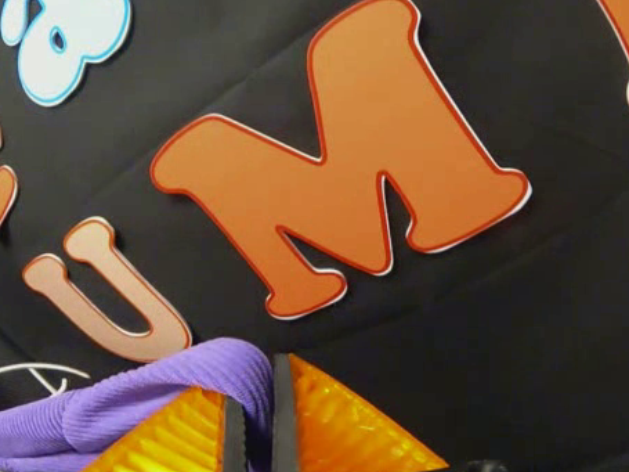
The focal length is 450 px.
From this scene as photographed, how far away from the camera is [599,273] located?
50.1 cm

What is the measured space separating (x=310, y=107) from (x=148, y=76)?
20.9 cm

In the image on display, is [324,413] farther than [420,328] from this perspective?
No

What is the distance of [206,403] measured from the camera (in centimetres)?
11.3

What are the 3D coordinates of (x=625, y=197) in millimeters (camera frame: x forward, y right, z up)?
(447, 388, 34)

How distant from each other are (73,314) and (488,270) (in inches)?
26.18

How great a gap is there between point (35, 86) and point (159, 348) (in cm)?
50.6

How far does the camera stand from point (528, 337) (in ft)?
1.860

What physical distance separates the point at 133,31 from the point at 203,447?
0.543 metres

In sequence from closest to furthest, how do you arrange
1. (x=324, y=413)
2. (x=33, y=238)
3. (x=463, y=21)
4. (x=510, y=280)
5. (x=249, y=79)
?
(x=324, y=413) → (x=463, y=21) → (x=249, y=79) → (x=510, y=280) → (x=33, y=238)

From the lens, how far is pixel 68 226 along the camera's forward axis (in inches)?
23.12

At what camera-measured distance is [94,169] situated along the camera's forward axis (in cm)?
53.8

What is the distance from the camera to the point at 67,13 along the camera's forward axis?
17.92 inches

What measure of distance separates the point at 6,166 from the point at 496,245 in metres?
0.730

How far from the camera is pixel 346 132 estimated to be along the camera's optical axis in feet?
1.531

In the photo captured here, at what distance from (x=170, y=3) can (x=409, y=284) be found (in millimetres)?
493

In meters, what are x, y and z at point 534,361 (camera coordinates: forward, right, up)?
(0.590, 0.336, -0.225)

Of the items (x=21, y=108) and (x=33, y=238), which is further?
(x=33, y=238)

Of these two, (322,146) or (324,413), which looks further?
(322,146)

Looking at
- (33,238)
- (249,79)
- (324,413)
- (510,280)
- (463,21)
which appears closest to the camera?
(324,413)

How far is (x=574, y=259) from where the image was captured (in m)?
0.498

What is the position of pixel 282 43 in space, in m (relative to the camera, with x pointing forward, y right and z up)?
(0.436, -0.030, 0.235)

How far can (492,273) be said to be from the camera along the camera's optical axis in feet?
1.720
